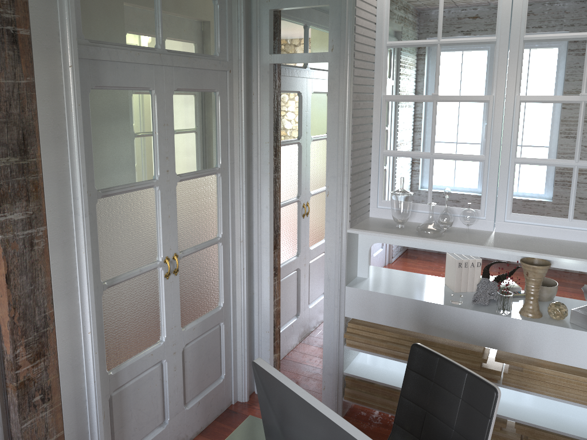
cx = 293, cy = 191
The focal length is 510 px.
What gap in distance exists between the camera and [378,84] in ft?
9.90

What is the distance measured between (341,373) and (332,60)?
184 cm

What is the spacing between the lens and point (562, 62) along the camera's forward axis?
258cm

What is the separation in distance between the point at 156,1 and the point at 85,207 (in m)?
1.03

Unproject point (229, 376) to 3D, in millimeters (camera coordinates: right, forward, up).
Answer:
(-403, 3199, -1163)

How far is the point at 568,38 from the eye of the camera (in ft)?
8.36

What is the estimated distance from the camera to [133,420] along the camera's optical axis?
98.0 inches

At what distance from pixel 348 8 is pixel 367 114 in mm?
608

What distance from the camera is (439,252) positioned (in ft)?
21.3

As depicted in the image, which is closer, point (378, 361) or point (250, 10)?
point (250, 10)

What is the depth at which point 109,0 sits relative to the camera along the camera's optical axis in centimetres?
214

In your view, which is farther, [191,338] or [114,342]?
[191,338]

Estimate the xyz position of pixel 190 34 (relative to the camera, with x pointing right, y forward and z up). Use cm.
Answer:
(-53, 261, 81)

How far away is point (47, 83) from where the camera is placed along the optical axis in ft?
6.06

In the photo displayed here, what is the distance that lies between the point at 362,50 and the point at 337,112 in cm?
37

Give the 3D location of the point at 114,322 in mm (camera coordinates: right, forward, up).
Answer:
(-818, 2325, -601)

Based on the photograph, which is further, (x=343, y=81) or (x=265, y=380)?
(x=343, y=81)

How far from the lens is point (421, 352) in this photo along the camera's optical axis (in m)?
2.11

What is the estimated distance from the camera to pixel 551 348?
249cm

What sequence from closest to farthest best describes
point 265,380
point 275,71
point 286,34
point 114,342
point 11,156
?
1. point 265,380
2. point 11,156
3. point 114,342
4. point 286,34
5. point 275,71

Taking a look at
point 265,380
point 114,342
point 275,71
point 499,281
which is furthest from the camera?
point 275,71

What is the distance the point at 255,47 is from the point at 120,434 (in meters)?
2.16

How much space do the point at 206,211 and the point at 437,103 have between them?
1455mm
